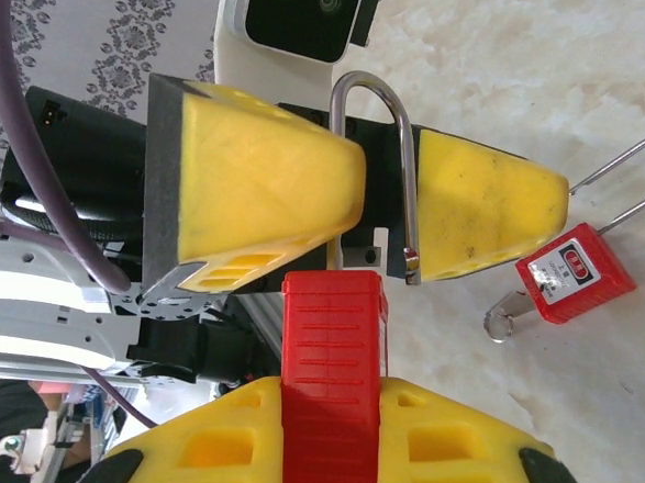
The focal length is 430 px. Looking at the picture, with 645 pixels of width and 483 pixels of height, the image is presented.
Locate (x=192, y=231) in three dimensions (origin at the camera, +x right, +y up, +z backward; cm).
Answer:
(-2.5, 0.2, -8.4)

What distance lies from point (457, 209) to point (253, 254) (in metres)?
0.084

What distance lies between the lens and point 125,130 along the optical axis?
198 mm

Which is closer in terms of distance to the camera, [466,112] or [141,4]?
[466,112]

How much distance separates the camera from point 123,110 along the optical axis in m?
0.638

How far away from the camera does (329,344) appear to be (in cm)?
8.4

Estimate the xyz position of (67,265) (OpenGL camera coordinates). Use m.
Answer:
(-0.153, -0.014, -0.256)

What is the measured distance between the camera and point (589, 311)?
240 millimetres

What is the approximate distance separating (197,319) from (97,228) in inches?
10.48

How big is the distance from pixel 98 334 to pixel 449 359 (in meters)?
0.297

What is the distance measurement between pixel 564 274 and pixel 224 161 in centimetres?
21.7

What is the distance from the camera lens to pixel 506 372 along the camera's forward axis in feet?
0.879

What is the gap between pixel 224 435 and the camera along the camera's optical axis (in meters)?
0.071

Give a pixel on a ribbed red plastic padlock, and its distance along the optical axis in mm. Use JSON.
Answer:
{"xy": [333, 334], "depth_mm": 85}

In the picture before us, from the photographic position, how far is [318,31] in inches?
6.27

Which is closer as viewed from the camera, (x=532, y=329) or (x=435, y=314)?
(x=532, y=329)

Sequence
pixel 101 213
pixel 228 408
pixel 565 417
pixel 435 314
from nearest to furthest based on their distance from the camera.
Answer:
pixel 228 408 < pixel 101 213 < pixel 565 417 < pixel 435 314

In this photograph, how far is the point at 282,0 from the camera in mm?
150
